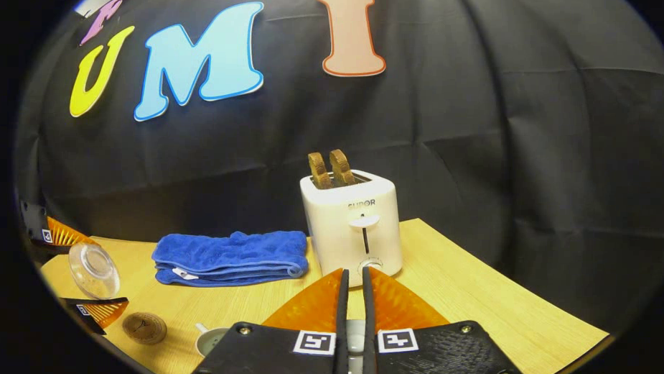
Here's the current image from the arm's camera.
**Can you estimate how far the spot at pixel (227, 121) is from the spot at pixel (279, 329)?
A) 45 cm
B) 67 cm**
A

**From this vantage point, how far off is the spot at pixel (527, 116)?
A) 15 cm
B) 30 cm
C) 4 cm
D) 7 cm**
B

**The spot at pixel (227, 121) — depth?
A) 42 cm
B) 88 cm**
A

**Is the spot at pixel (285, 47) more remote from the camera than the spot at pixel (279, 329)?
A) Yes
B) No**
A

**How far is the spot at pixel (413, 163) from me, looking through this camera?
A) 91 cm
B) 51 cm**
B

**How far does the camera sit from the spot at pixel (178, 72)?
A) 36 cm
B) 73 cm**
A

